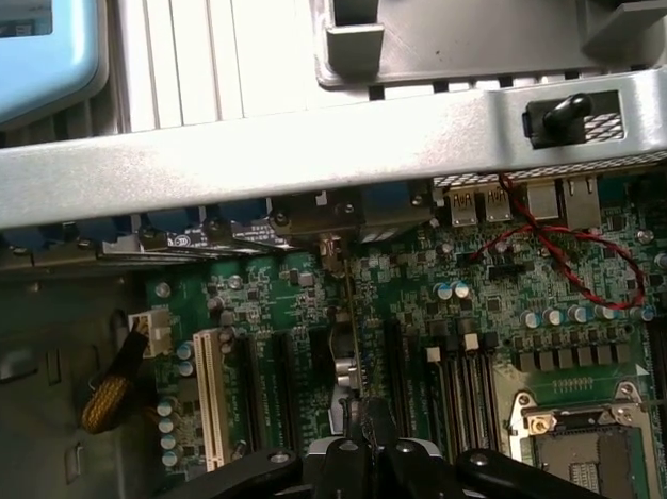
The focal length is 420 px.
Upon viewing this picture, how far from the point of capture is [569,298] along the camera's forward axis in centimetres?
23.0

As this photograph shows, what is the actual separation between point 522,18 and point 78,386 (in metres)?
0.311

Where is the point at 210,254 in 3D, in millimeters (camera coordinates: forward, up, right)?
(202, -3, -59)

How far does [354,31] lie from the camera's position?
214 mm

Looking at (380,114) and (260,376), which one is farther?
(260,376)

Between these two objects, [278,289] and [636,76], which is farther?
[278,289]

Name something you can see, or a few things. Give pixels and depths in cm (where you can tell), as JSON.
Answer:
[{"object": "large green motherboard", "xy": [420, 303], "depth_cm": 23.4}, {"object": "red-black twisted wire", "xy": [569, 255]}, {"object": "gpu", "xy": [345, 351]}]

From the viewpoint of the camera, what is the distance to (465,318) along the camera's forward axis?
230 millimetres

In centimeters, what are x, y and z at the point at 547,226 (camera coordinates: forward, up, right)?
(22.1, 1.2, 11.3)

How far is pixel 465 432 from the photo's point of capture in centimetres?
22.7

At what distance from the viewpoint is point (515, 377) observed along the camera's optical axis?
23.0 centimetres

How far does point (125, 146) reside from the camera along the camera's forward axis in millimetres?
86

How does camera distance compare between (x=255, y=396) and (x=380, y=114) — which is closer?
(x=380, y=114)

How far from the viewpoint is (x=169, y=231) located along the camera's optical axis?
11.9cm

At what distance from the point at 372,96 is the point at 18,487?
0.829 feet

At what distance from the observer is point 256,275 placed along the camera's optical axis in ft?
0.779

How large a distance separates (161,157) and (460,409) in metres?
0.206

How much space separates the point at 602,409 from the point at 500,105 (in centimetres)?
21.1
